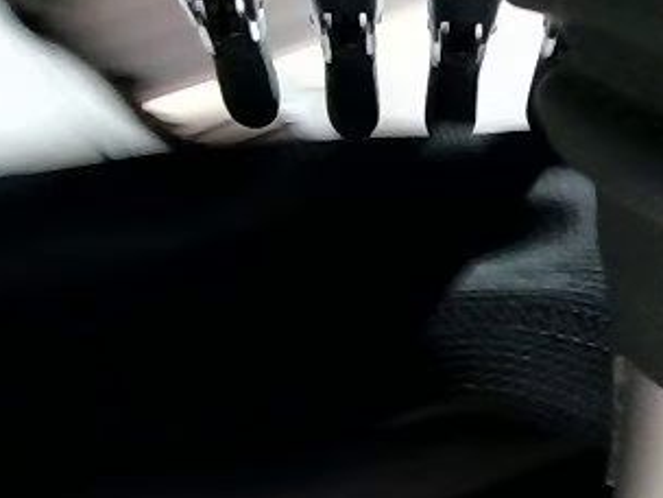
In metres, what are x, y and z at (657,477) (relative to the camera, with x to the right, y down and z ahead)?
(0.037, 0.026, 0.073)

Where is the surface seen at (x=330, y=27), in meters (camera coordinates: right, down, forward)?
(0.000, -0.051, 0.157)

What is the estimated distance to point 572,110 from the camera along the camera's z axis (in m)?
0.06

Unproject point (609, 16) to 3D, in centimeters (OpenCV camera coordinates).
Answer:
(2.3, -2.0, 5.6)

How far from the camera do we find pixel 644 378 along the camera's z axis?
2.65 inches

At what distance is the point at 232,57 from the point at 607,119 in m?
0.12

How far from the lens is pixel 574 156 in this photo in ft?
0.20

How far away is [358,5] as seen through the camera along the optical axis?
0.15 m

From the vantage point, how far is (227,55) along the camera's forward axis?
0.17m

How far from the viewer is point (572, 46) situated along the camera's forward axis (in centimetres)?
6.2

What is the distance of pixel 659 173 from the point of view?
55 millimetres

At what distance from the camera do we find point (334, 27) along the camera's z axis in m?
0.16

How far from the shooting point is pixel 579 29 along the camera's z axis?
0.199ft
